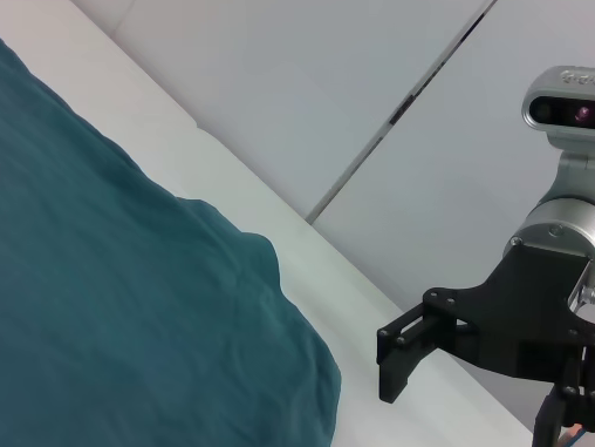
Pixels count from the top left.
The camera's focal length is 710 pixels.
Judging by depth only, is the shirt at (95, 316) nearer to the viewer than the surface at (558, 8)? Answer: Yes.
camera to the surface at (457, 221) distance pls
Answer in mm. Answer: About 852 mm.
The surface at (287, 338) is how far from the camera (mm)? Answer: About 534 mm.
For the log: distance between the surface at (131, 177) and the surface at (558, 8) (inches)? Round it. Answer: About 20 in.
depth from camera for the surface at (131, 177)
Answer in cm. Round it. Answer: About 60 cm.
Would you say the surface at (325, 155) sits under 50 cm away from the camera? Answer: No.
